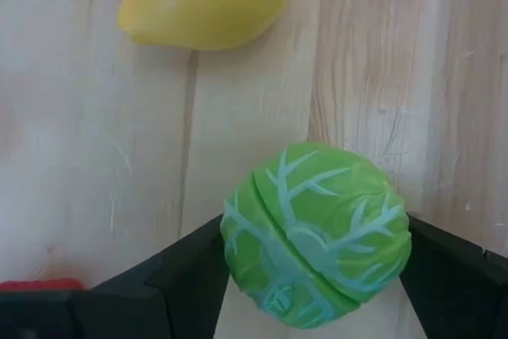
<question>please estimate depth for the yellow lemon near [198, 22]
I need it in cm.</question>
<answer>8.8 cm</answer>
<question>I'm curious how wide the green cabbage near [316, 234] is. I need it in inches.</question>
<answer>1.9 in</answer>
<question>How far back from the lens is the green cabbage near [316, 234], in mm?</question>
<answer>75 mm</answer>
